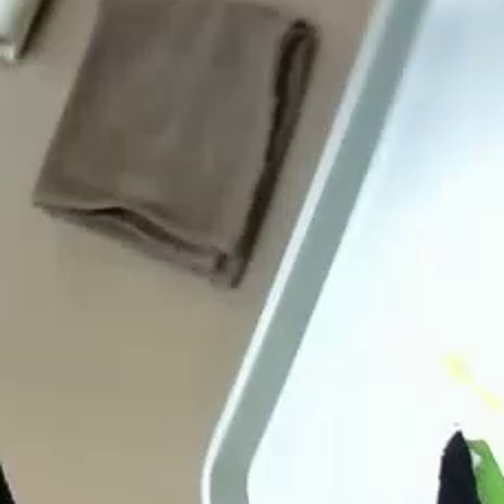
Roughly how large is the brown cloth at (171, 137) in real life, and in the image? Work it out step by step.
True span ≈ 16.1 cm
Opposite edges: (134, 243), (221, 1)
Apparent span = √((221 - 134)² + (243 - 1)²) = 257 px
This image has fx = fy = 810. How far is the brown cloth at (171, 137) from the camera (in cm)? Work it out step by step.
Depth = focal length · true span / apparent span = 810 · 16.1 / 257 = 50.7 cm
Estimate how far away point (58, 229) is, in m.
0.543
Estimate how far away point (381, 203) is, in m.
0.417
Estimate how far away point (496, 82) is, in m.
0.395
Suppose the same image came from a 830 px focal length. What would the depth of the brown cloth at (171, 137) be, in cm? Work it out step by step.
Depth = focal length · true span / apparent span = 830 · 16.1 / 257 = 52.0 cm
